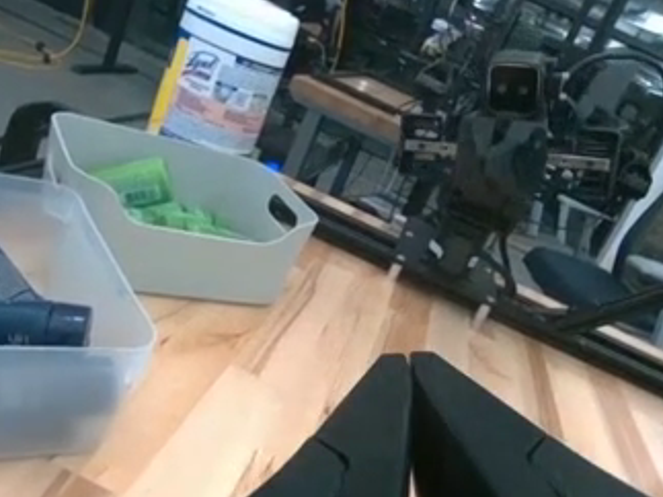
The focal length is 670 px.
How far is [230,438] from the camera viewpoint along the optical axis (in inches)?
14.99

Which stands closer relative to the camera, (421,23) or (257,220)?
(257,220)

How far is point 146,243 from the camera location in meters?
0.464

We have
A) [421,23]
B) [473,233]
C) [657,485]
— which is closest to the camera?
[657,485]

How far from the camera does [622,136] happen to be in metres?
0.564

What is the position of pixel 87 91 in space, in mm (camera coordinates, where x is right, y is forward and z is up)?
(-1547, 4270, 996)

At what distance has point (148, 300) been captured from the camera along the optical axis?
1.589 feet

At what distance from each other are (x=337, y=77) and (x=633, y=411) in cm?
183.9

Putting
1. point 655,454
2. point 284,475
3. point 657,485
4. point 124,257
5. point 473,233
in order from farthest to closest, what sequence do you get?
point 473,233 > point 655,454 > point 657,485 > point 124,257 > point 284,475

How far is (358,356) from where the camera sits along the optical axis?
534mm

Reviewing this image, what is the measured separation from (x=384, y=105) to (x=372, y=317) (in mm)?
1607

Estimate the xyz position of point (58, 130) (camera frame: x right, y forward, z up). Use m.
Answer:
(-0.197, 0.486, 0.085)

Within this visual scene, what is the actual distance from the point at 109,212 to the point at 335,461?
40.3 centimetres

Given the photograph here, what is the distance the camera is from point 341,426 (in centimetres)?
7.7

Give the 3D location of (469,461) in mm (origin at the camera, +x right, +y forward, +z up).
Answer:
(15, 70, -23)

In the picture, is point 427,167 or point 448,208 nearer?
point 427,167

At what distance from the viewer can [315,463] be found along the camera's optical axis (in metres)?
0.067

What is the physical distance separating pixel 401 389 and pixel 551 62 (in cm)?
54.7

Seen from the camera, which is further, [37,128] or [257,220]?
[37,128]

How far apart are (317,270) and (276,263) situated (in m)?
0.148

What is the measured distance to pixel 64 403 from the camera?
303mm

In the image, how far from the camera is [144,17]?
4.803 meters

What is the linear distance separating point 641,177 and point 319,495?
605mm
